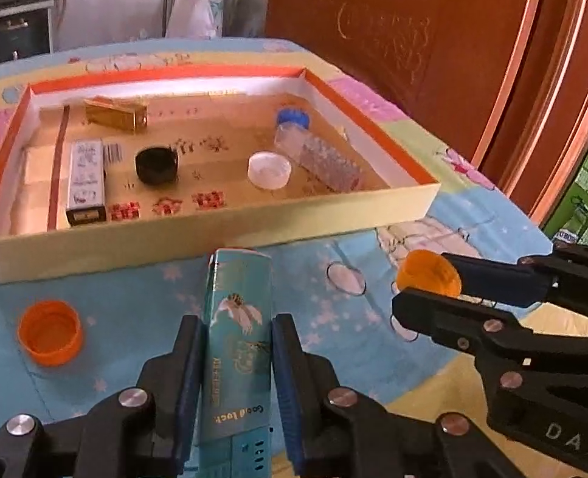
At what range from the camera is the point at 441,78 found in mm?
635

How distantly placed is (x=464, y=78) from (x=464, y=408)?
0.61 metres

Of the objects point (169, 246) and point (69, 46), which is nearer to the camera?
point (169, 246)

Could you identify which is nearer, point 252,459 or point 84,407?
point 252,459

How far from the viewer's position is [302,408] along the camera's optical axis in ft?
0.26

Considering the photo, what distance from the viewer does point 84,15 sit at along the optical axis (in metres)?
1.50

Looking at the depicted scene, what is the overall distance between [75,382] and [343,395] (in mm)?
118

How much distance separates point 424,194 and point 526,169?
470 millimetres

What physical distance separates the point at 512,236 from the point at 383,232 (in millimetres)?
139

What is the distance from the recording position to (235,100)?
35.8 cm

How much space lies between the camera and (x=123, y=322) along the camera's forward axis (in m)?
0.16

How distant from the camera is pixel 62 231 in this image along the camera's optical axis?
0.491ft

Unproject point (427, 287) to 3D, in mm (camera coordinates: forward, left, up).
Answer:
(160, -61, -22)

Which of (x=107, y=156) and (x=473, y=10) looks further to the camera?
(x=473, y=10)

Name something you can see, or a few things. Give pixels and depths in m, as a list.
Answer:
- tall teal rectangular box [237, 352]: 0.112 m
- tablecloth [120, 291]: 0.172 m
- tray [206, 230]: 0.189 m

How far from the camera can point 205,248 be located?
0.20m

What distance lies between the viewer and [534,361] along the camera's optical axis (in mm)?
96

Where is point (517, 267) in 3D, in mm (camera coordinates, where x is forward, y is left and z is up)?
(146, -101, -13)
